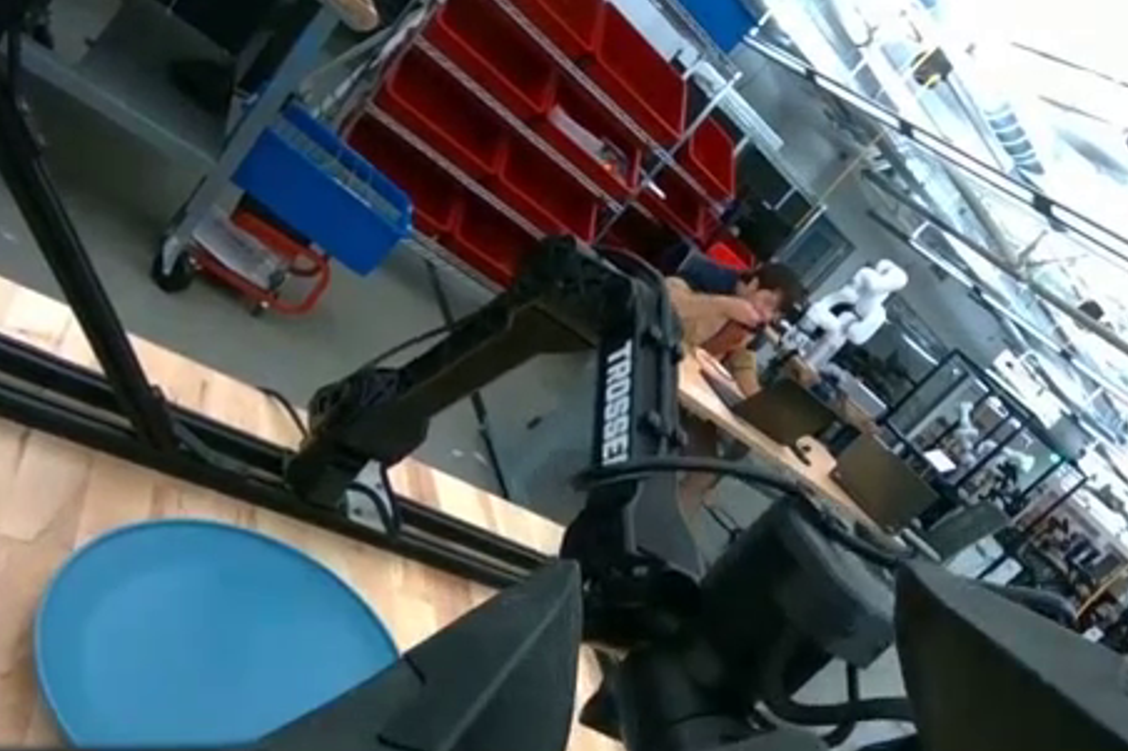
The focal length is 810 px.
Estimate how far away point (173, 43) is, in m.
2.670
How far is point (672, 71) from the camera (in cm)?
371.3
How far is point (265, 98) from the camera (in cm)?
210.3
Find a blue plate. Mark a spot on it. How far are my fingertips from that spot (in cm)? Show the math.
Where the fingertips would meet: at (739, 579), depth ≈ 10.9 cm
Blue plate: at (203, 629), depth ≈ 57.3 cm
Forward = object depth - fingertip depth = 57.3 - 10.9 = 46.4 cm
Right of the fingertips ≈ -33.6 cm
Down from the fingertips ≈ 11.6 cm
Straight-line distance = sqrt(forward^2 + right^2 + down^2) = sqrt(46.4^2 + (-33.6)^2 + 11.6^2) = 58.5 cm
